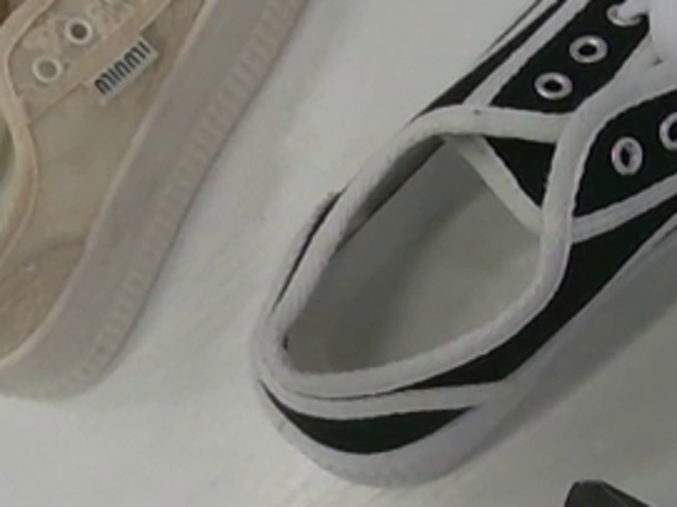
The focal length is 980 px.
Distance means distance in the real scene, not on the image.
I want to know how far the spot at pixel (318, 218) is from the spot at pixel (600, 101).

approximately 3.0 inches

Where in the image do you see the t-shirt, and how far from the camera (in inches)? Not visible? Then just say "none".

none

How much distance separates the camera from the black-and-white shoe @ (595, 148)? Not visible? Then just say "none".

approximately 9.3 inches

